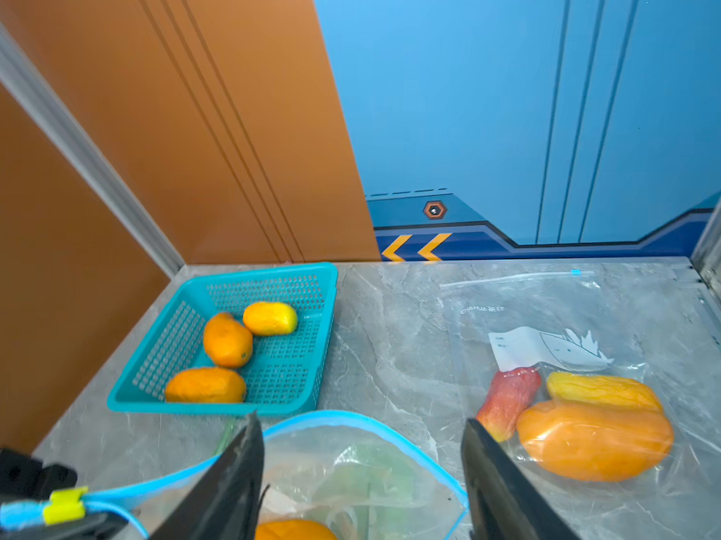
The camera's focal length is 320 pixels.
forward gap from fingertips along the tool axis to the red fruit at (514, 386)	0.251 meters
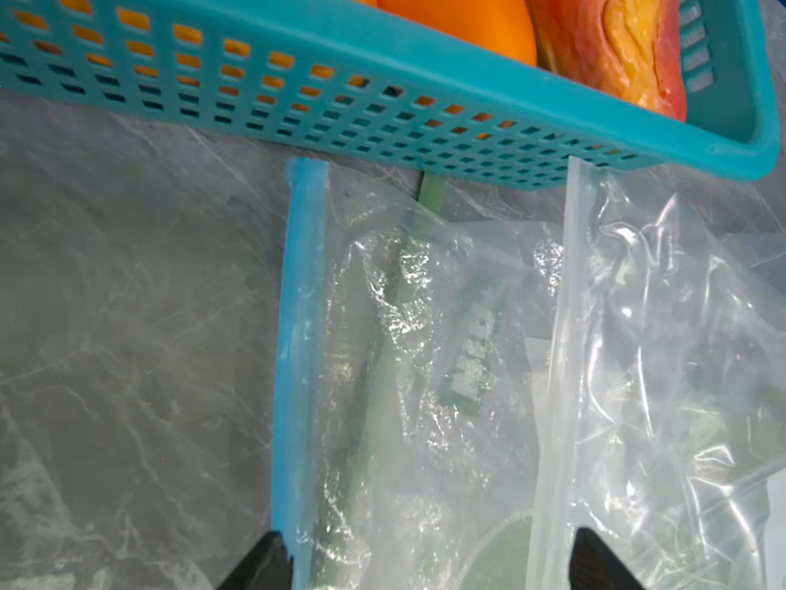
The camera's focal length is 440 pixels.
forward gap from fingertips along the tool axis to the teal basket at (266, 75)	0.075 meters
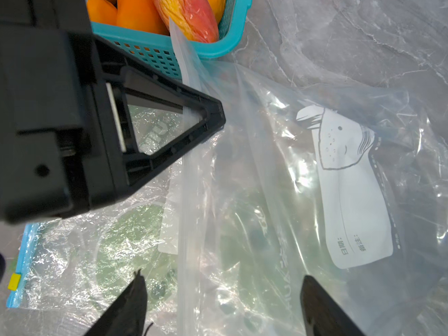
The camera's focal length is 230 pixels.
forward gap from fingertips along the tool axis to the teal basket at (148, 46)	0.167 meters
